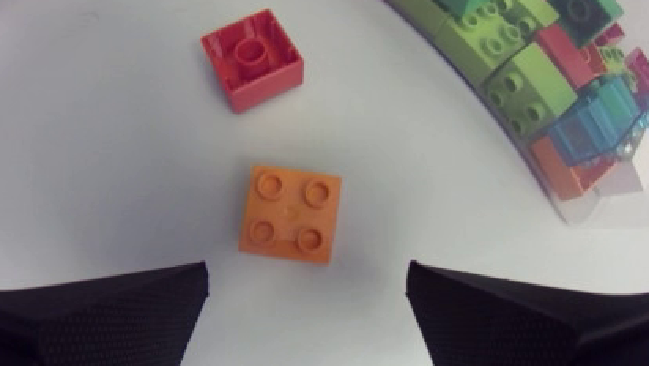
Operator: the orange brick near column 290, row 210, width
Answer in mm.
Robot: 31
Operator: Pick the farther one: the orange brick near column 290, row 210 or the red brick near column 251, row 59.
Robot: red brick
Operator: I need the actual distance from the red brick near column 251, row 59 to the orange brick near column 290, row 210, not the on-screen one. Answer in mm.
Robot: 67
